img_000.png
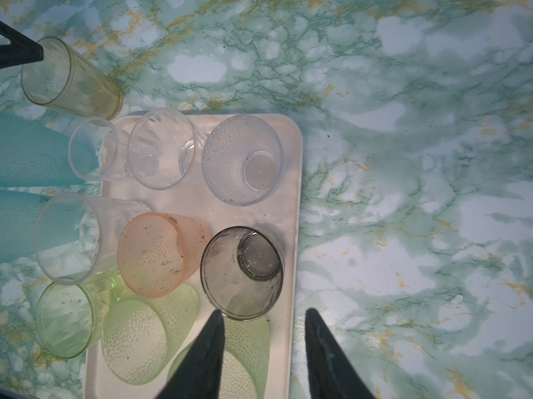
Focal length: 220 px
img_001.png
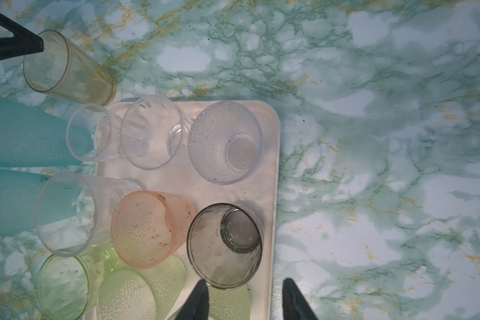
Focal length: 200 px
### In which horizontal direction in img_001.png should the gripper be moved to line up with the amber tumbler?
left

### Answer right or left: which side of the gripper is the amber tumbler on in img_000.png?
left

